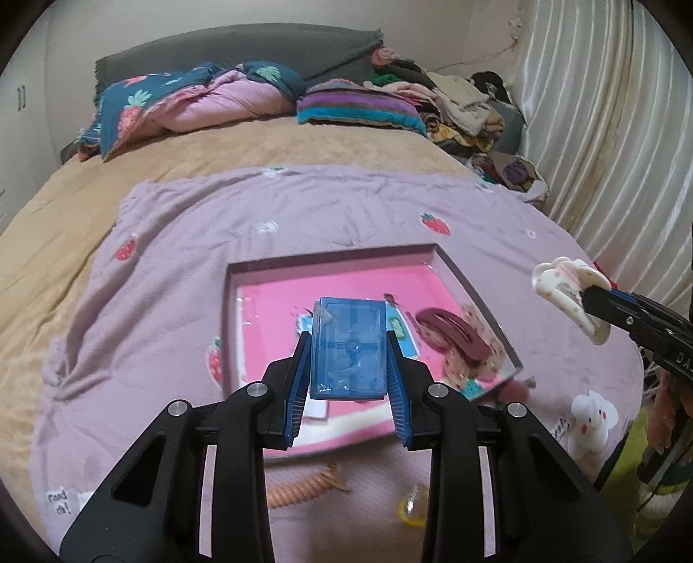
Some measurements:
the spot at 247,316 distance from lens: 29.9 cm.
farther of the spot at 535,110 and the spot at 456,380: The spot at 535,110.
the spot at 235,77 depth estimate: 89.3 cm.
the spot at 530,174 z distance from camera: 130.6 cm.
